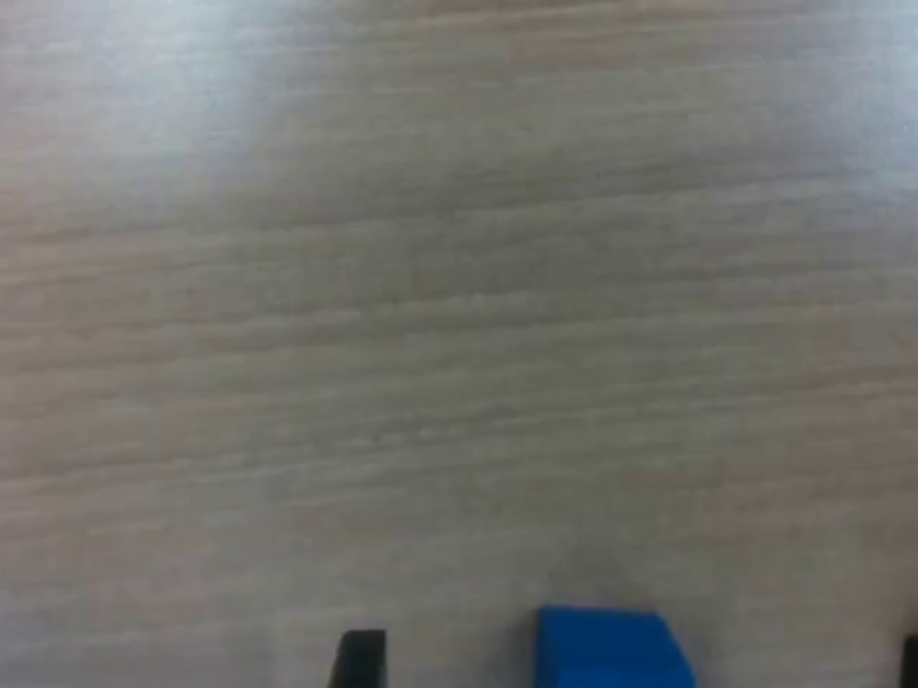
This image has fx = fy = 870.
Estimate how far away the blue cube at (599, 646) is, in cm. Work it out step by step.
Actual size ≈ 2.9 cm
Endpoints: (534, 646), (679, 646)
Size in pixels = 679 − 534 = 145 px
Distance = focal length × actual size / size in pixels = 870 × 2.9 / 145 = 17.4 cm
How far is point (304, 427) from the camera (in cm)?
17.7
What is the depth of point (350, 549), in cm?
18.0
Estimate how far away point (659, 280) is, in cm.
17.7
